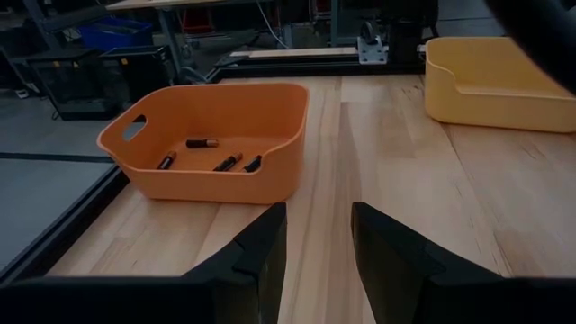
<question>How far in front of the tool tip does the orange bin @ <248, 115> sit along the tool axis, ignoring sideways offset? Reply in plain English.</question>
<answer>Estimated 11.0 inches.</answer>
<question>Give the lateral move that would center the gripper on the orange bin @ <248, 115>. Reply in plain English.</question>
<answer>Maybe 2.5 inches left.</answer>
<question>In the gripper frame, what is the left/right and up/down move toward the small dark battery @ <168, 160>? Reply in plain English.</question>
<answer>The gripper should go 6.4 inches left and 2.5 inches down.</answer>
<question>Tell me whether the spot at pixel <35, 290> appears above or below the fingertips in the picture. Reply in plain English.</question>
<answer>The spot at pixel <35, 290> appears below the fingertips in the picture.</answer>
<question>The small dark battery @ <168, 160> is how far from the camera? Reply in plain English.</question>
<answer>Looks like 14.3 inches.</answer>
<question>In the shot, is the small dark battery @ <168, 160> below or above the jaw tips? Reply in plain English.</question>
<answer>The small dark battery @ <168, 160> appears above the jaw tips in the shot.</answer>
